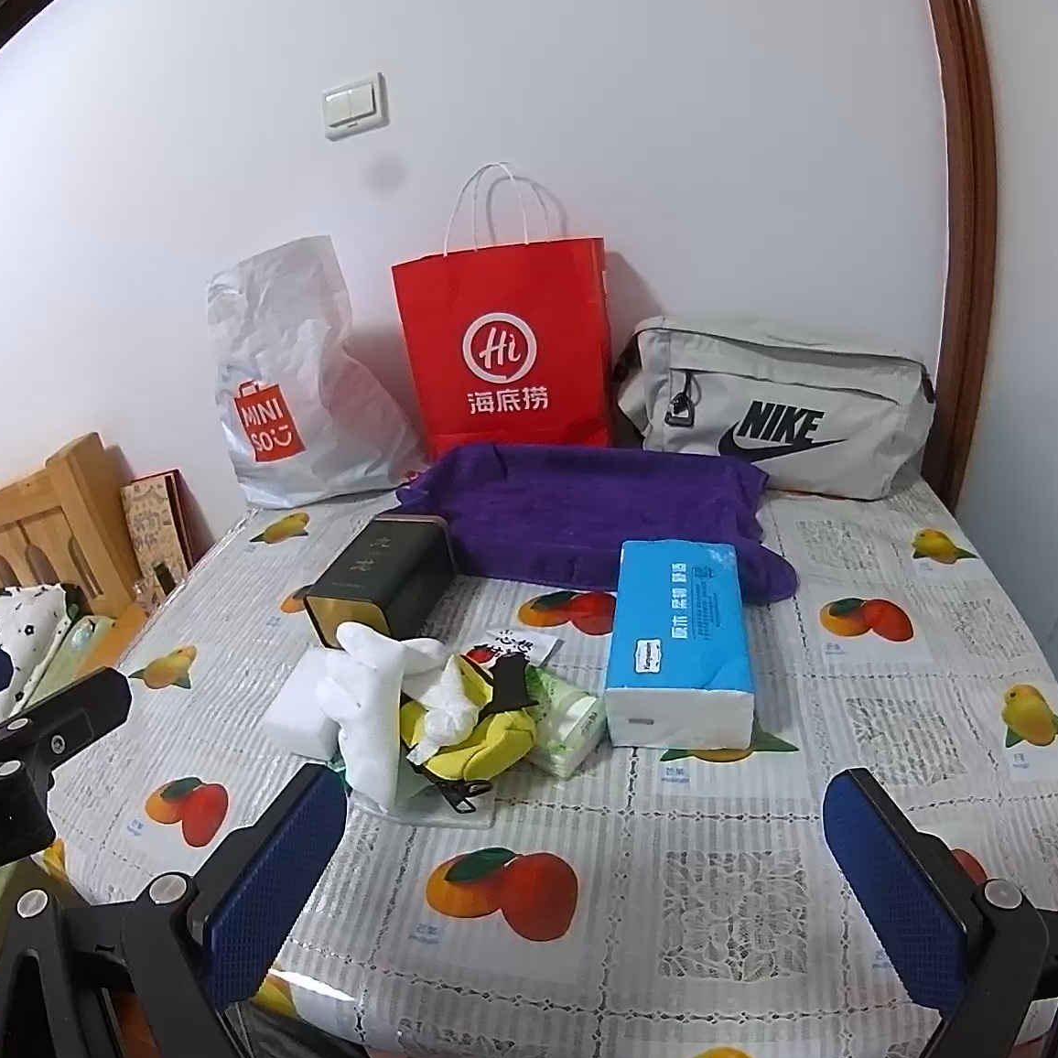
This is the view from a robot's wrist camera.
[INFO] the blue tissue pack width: 8.4 cm
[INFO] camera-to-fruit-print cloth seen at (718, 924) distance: 25.0 cm
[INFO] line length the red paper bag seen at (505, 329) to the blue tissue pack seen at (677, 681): 45.2 cm
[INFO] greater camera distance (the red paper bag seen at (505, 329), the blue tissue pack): The red paper bag
